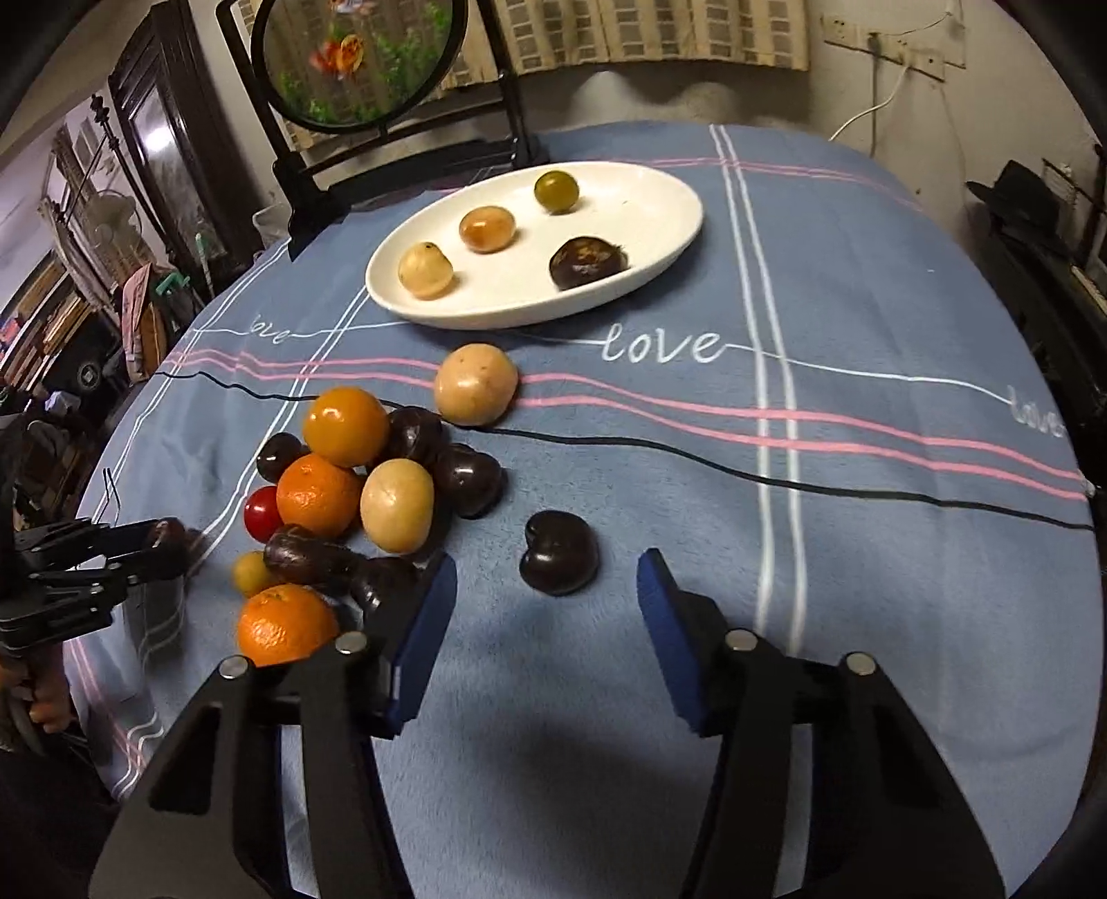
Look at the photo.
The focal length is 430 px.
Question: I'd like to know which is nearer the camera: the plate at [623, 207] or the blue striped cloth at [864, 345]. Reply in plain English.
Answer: Should be the blue striped cloth.

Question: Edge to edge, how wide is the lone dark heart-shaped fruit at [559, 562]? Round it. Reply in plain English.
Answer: My estimate is 3 cm.

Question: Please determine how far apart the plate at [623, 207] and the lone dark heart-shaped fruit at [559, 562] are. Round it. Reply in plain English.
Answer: Around 31 cm, point to point.

